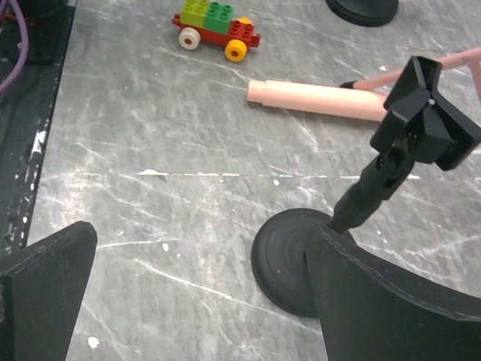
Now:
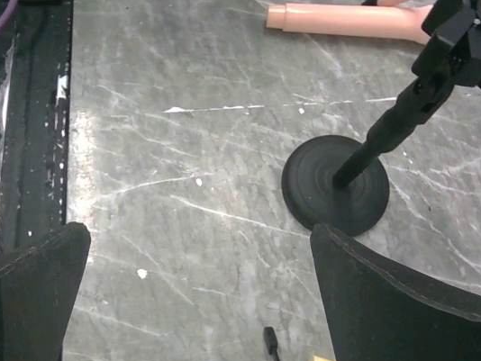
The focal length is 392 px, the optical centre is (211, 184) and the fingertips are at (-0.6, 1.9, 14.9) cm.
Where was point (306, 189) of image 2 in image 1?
[275, 262]
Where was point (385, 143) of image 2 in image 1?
[351, 217]
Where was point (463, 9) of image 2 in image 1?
[418, 89]
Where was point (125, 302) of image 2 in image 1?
out of view
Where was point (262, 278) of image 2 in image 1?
[223, 356]
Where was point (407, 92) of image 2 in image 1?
[370, 167]
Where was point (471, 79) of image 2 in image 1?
[428, 156]
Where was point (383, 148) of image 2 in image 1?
[350, 222]
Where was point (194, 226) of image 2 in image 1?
[155, 293]
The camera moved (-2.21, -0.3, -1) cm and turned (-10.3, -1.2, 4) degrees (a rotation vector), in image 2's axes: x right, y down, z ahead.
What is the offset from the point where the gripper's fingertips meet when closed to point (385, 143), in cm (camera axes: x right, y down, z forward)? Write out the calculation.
Match in image 1: (351, 217)
Lens distortion: small
With the camera's turn undone = (351, 217) rotated by (10.3, 1.2, -4) degrees = (360, 136)
Disparity in x = 360 - 385 = -25 px
Pixels from centre = 360 - 211 = 149 px
Depth = (focal length * move right - pixels from centre * move ahead) / disparity = (392 * (-2.21) - 149 * (-1)) / (-25) = (-866.32 - (-149)) / (-25) = -717.32 / (-25) = 28.7 cm
Right of the camera = (x - centre x) * depth / focal length = (385 - 211) * 28.7 / 392 = 12.7 cm
Down from the camera = (y - centre y) * depth / focal length = (143 - 184) * 28.7 / 392 = -3.0 cm
Offset = (right, down, depth) - fingertips = (12.7, -3.0, 28.7) - (-0.6, 1.9, 14.9) = (13.3, -4.9, 13.8) cm
Between the fingers? no
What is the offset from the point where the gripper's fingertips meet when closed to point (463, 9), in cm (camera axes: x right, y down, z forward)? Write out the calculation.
Match in image 1: (418, 89)
Lens distortion: small
With the camera's turn undone = (418, 89) rotated by (10.3, 1.2, -4) degrees = (433, -8)
Disparity in x = 433 - 463 = -30 px
Pixels from centre = 433 - 211 = 222 px
Depth = (focal length * move right - pixels from centre * move ahead) / disparity = (392 * (-2.21) - 222 * (-1)) / (-30) = (-866.32 - (-222)) / (-30) = -644.32 / (-30) = 21.5 cm
Right of the camera: about 14.0 cm
Down from the camera: about -9.7 cm
Offset = (right, down, depth) - fingertips = (14.0, -9.7, 21.5) - (-0.6, 1.9, 14.9) = (14.6, -11.6, 6.6) cm
Between the fingers? no
